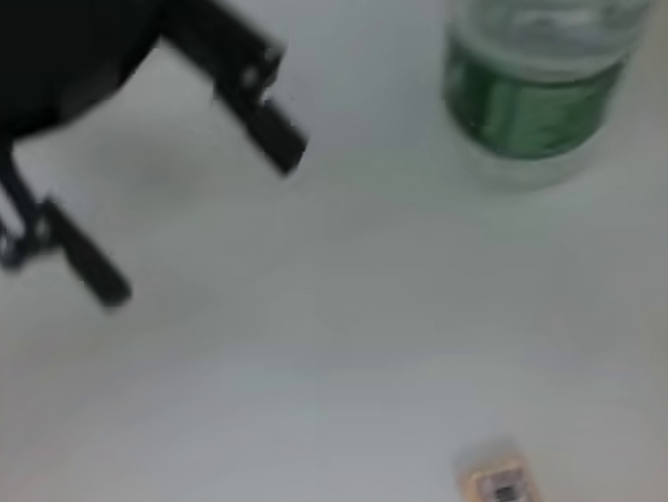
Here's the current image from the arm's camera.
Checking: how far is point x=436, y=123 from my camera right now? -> Roughly 371 millimetres from the viewpoint.
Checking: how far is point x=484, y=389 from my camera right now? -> Roughly 334 millimetres from the viewpoint.
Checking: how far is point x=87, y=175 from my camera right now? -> Roughly 371 millimetres from the viewpoint.
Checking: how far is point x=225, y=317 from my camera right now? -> Roughly 348 millimetres from the viewpoint.
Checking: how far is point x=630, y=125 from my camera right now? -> Roughly 367 millimetres from the viewpoint.
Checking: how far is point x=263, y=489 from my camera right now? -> Roughly 326 millimetres from the viewpoint.
